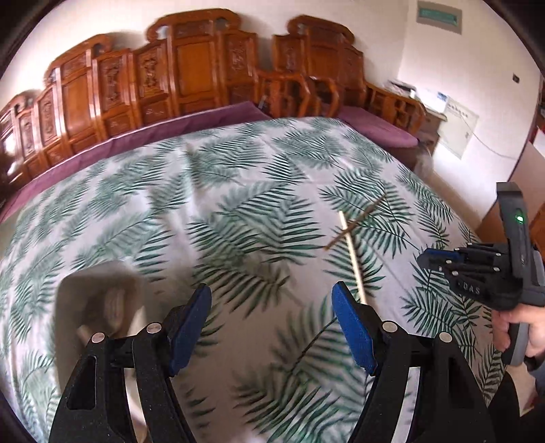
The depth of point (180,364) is 2.7 in.
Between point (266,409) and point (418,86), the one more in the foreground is point (266,409).
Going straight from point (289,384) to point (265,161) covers 14.2 in.
